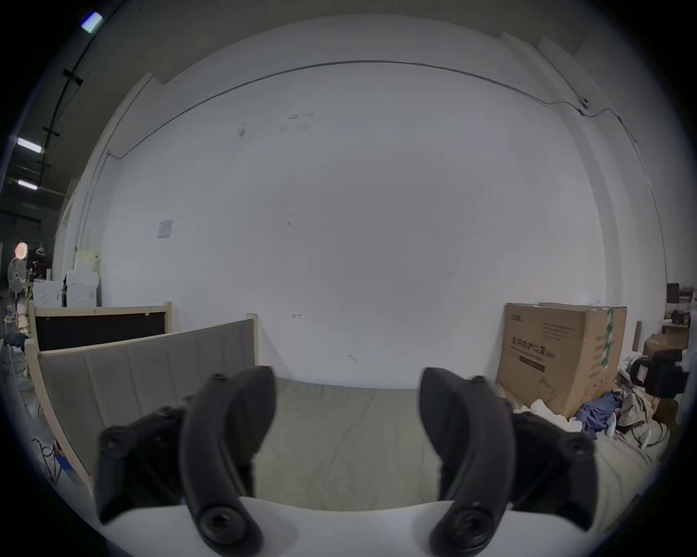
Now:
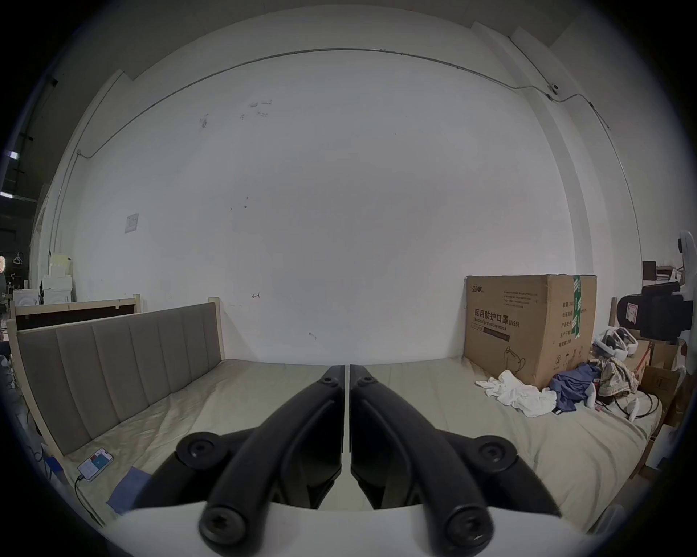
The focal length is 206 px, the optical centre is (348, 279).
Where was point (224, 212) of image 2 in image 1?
[264, 227]
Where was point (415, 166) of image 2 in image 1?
[460, 190]
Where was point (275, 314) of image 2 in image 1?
[316, 335]
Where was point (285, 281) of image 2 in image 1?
[328, 303]
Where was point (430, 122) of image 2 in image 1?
[472, 142]
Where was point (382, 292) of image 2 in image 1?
[425, 318]
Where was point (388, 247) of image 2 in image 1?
[433, 273]
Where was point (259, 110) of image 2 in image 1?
[299, 123]
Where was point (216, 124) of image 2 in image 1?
[253, 134]
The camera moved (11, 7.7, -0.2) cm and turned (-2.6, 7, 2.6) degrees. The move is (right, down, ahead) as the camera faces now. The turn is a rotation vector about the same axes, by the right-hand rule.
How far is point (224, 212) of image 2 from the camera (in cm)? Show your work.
In image 1: (264, 227)
Lens distortion: too large to triangulate
Depth by eye ≈ 112.2 cm
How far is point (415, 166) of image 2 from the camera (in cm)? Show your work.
In image 1: (460, 190)
Lens distortion: too large to triangulate
Depth by eye ≈ 113.7 cm
